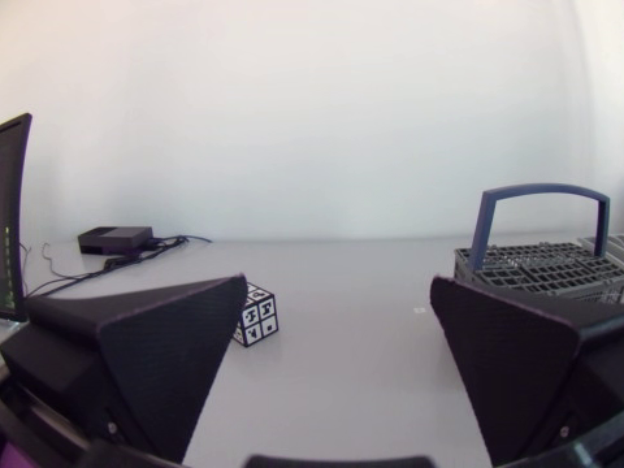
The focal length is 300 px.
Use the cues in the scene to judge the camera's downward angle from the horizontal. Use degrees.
16 deg
